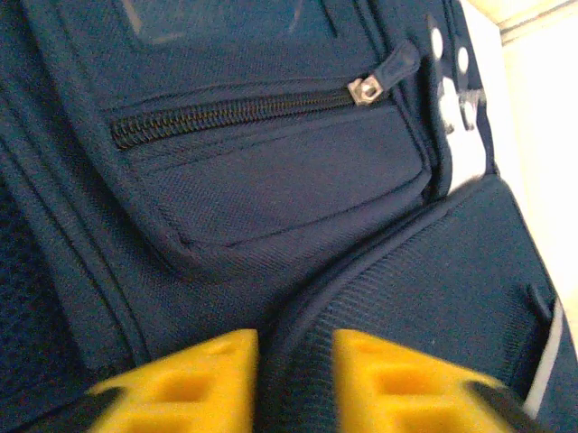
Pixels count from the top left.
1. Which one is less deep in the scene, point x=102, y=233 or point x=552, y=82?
Point x=102, y=233 is closest.
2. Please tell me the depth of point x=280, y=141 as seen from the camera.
About 12.7 cm.
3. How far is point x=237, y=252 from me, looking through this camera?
Point x=237, y=252 sits about 10.1 cm away.
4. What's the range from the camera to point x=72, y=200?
Estimated at 8.1 cm.
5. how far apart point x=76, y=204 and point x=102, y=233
Close to 0.9 cm.
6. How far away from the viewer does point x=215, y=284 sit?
Approximately 9.9 cm.
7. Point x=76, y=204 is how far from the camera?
Maybe 8.1 cm.
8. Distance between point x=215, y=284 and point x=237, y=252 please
The distance is about 1.1 cm.
